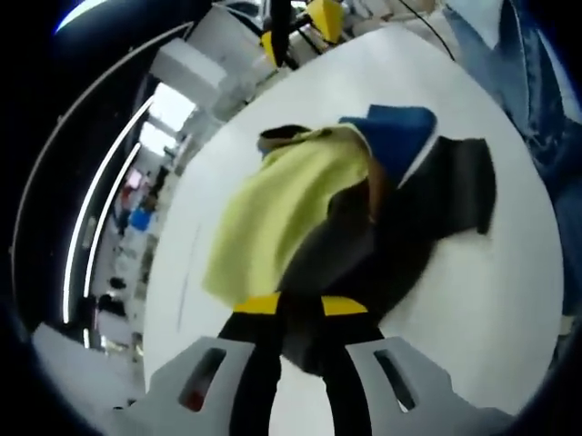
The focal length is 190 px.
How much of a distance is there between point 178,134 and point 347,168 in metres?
4.581

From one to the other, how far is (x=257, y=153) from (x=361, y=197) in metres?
0.288

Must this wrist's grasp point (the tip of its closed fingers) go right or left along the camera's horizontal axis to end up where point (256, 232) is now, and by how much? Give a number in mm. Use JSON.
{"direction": "left", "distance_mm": 29}

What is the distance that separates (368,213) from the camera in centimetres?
11.0

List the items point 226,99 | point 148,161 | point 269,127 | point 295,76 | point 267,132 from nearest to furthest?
point 267,132 < point 269,127 < point 295,76 < point 226,99 < point 148,161

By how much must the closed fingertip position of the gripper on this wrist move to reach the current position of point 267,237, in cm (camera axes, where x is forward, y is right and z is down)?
(1.3, -2.0, -3.3)

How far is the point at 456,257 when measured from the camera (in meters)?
0.097

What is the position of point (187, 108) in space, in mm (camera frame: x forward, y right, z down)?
(3733, -2769, -2610)

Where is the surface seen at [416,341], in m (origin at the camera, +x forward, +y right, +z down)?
(0.090, 0.079, 0.086)

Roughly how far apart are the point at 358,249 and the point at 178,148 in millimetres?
4071

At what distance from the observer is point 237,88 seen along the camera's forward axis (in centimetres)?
264.7

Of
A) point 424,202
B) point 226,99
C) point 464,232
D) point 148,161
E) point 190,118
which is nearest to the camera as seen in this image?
point 464,232

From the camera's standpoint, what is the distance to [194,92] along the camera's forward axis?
3048 mm

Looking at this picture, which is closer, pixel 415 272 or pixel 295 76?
pixel 415 272

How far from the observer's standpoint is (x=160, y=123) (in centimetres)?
409.4

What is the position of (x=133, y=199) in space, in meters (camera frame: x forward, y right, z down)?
(3.636, -4.288, -0.349)

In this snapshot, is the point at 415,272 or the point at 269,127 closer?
the point at 415,272

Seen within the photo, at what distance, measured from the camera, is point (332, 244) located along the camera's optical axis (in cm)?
11.5

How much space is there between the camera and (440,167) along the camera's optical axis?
121 millimetres

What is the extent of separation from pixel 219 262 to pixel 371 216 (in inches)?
4.76

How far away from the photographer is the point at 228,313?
223mm

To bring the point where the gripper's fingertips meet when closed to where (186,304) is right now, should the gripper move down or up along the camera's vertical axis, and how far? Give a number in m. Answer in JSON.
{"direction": "down", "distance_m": 0.140}

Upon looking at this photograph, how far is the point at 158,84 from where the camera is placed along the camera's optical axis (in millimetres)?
2994

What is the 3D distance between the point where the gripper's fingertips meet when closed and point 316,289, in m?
0.020

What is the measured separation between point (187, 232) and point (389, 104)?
0.529 m

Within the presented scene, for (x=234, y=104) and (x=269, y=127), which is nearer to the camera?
(x=269, y=127)

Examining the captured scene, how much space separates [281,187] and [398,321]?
0.129 m
